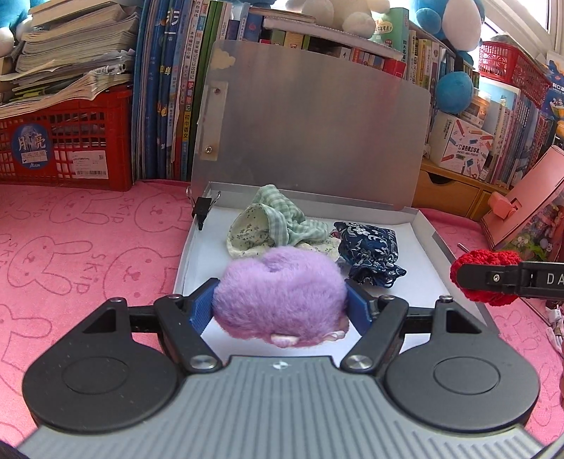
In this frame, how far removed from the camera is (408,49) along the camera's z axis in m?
0.337

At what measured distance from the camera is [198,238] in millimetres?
253

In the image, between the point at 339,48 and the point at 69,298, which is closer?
the point at 69,298

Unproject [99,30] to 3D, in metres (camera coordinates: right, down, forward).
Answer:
(-0.219, -0.229, 0.193)

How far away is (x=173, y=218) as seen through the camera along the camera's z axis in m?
0.290

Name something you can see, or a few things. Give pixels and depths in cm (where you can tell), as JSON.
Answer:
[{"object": "open box", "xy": [454, 254]}, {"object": "purple scrunchie", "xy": [280, 295], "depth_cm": 11.8}, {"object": "cloth scrunchies", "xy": [279, 226], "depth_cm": 22.0}]

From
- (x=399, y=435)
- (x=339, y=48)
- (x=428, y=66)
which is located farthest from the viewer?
(x=428, y=66)

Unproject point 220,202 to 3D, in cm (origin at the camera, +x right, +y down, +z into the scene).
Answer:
(-7.5, -2.4, 31.5)

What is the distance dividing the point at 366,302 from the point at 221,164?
0.262m

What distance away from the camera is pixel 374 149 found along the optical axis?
0.345 m

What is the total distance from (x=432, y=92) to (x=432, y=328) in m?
0.459

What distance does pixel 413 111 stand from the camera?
327mm

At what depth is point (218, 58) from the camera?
0.276m

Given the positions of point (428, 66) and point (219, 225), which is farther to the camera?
point (428, 66)

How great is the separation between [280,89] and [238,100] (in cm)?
5.5

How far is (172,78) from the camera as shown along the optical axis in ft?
0.890

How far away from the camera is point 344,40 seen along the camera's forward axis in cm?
29.4

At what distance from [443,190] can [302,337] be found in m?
0.425
